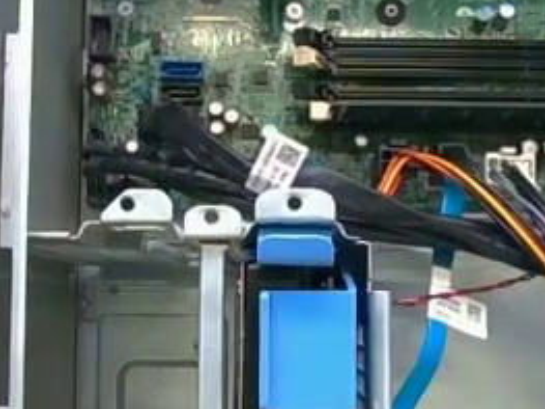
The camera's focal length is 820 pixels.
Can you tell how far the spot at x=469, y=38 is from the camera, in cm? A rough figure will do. Estimated at 33 cm.
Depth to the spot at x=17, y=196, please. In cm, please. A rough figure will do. Roughly 17 cm.
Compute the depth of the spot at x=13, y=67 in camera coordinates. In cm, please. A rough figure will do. Roughly 17 cm.
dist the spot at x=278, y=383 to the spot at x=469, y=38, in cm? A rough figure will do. Somewhere around 20 cm.
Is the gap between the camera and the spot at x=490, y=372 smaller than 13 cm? no
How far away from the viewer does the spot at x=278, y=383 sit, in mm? That's 174 mm.
